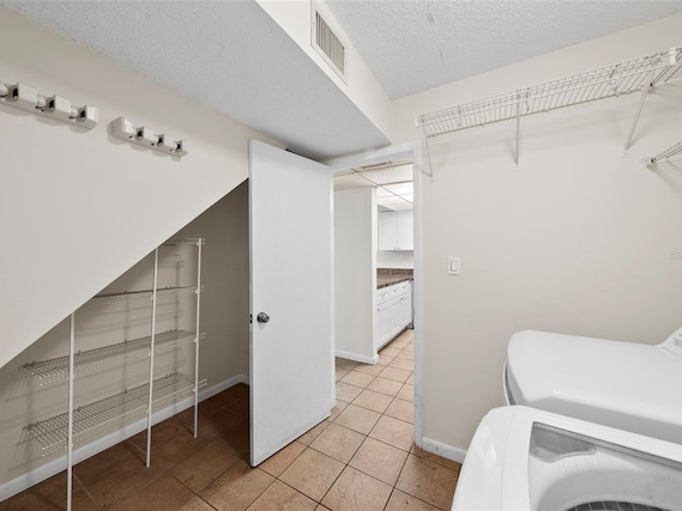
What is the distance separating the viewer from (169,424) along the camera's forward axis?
6.81ft

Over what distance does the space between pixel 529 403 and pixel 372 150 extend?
1755mm

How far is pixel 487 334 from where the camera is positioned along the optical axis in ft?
5.50

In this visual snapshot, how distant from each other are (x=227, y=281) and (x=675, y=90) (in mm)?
3075

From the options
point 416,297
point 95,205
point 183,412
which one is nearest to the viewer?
point 95,205

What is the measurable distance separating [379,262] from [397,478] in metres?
4.17

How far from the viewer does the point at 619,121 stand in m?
1.39

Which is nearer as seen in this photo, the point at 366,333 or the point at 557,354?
the point at 557,354

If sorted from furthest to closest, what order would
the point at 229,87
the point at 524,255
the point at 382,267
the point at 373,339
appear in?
the point at 382,267, the point at 373,339, the point at 524,255, the point at 229,87

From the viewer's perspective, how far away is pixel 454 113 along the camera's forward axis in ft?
5.07

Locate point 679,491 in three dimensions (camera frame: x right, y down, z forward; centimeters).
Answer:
(71, 49, 61)

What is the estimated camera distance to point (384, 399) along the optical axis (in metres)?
2.52

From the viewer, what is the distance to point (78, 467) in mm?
1598

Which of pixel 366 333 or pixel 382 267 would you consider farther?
pixel 382 267

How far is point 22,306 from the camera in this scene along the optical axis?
32.3 inches

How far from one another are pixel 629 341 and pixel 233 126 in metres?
2.33

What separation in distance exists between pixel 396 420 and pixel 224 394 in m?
1.58

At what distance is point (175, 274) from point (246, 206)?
3.06ft

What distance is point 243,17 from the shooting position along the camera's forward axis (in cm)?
88

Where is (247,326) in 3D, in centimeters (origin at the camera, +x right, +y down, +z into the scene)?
(-98, 73, 281)

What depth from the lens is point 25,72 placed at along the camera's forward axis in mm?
853

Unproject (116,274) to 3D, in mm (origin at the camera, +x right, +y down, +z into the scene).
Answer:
(-875, 74, 1030)

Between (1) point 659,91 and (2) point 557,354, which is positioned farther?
(1) point 659,91
